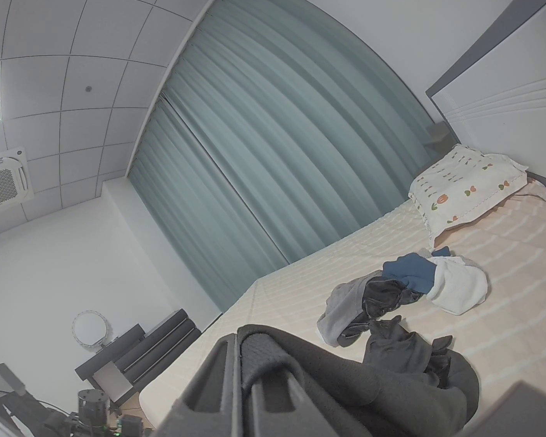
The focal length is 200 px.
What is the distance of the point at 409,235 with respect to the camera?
2.681ft

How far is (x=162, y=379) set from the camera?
874 millimetres

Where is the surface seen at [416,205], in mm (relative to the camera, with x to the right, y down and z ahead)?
(769, -74, 976)

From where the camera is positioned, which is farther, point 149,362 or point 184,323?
point 184,323

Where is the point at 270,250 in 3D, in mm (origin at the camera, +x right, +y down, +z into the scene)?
(-27, 336, 2105)

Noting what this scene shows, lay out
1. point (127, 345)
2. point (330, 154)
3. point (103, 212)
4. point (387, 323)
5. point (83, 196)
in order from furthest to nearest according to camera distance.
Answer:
point (103, 212), point (83, 196), point (127, 345), point (330, 154), point (387, 323)

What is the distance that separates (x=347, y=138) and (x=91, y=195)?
146.19 inches

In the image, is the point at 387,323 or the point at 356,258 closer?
the point at 387,323

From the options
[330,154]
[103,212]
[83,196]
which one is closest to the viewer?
[330,154]

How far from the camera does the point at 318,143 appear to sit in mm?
1583

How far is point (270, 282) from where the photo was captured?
159.0 centimetres

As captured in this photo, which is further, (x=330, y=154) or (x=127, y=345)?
(x=127, y=345)

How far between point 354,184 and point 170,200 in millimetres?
2283

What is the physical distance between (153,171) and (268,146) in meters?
1.848

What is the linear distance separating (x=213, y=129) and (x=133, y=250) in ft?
7.373

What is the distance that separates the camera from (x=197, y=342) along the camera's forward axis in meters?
1.216

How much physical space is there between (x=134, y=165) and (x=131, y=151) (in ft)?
0.875

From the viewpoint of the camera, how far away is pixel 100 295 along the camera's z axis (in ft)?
6.694

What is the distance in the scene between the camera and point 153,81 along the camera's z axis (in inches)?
71.83

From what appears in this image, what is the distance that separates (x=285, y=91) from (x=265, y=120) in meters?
0.299

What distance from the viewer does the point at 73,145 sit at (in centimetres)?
156.8

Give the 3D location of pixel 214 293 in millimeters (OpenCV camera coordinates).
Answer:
(-857, 1138, 2803)

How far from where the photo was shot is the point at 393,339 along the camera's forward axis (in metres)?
0.411
